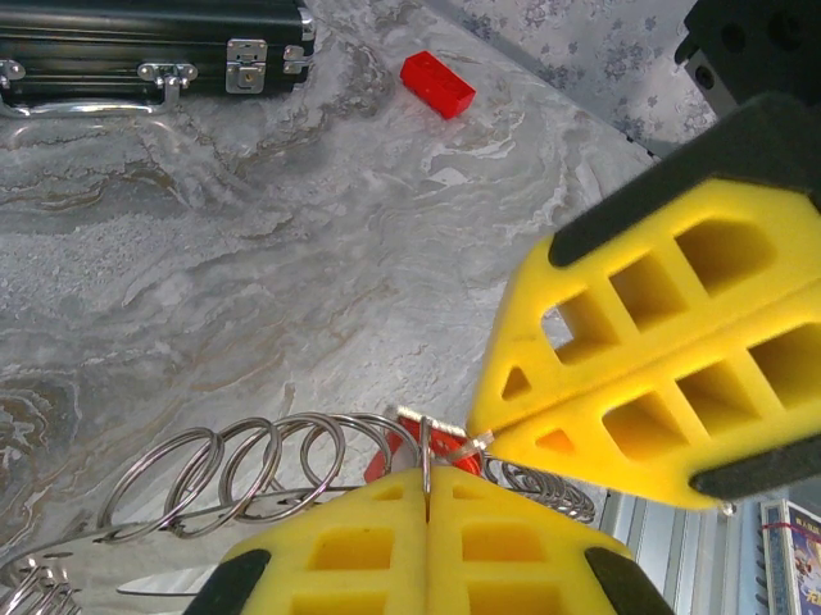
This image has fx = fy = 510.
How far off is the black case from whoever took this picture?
29.5 cm
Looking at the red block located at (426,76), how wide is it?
3.5 cm
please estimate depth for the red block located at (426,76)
45.0 cm
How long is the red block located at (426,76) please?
6.8 cm
